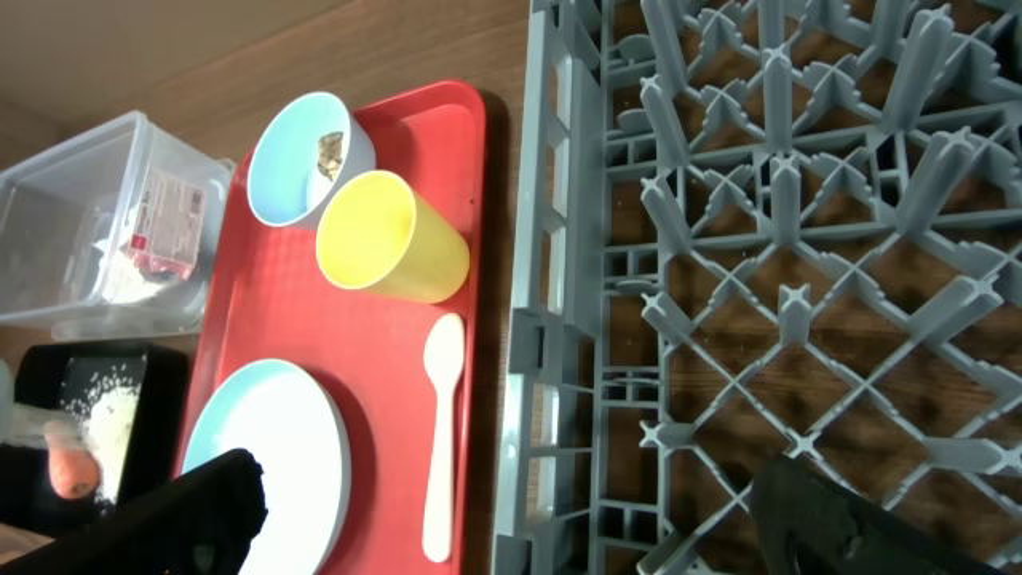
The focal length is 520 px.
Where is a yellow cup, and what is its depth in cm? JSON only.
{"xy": [420, 264], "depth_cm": 31.3}
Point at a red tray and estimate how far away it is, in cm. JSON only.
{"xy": [348, 334], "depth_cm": 41.0}
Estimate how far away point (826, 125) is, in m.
0.274
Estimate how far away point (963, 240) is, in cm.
23.7
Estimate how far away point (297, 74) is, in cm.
53.9
